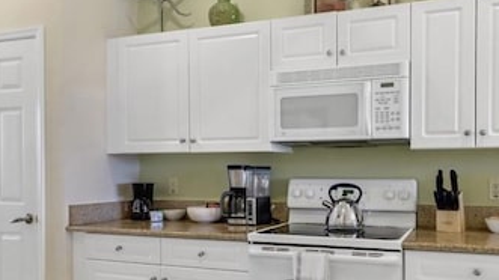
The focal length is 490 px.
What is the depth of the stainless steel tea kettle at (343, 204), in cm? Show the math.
Edge pixels: (342, 182), (342, 233)
True span ≈ 26.8 cm
Span in the image = 233 - 182 = 51 px
Depth = focal length × true span / span in the image = 490 × 26.8 / 51 = 257.5 cm
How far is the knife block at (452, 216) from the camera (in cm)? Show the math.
Edge pixels: (460, 192), (460, 233)
True span ≈ 21.4 cm
Span in the image = 233 - 192 = 41 px
Depth = focal length × true span / span in the image = 490 × 21.4 / 41 = 255.8 cm
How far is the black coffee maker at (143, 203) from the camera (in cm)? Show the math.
Edge pixels: (143, 182), (140, 220)
True span ≈ 26.2 cm
Span in the image = √((143 - 140)² + (220 - 182)²) = 38 px
Depth = focal length × true span / span in the image = 490 × 26.2 / 38 = 337.8 cm
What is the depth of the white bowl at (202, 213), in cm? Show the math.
Edge pixels: (186, 214), (221, 214)
True span ≈ 22.4 cm
Span in the image = 221 - 186 = 35 px
Depth = focal length × true span / span in the image = 490 × 22.4 / 35 = 313.6 cm
